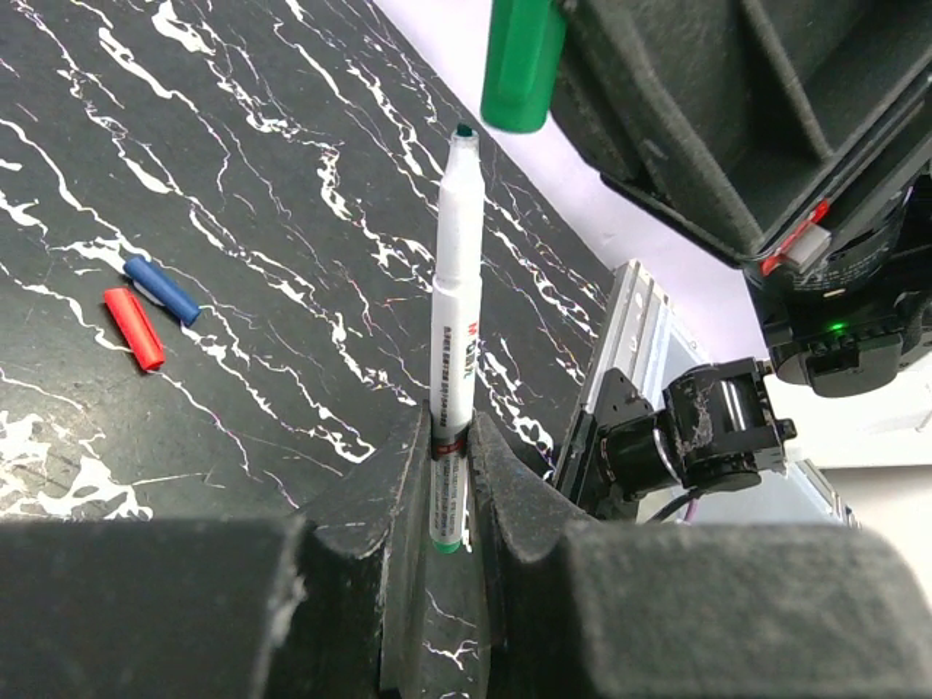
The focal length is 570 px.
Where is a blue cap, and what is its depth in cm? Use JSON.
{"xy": [140, 270], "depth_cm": 28.8}
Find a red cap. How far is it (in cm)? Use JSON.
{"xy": [134, 324], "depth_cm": 27.5}
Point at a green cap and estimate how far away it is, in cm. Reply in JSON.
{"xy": [529, 28], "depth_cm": 7.8}
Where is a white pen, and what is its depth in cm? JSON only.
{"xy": [457, 283], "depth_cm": 11.2}
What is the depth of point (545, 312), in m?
0.530
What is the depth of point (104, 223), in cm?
29.5
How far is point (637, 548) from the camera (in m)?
0.033
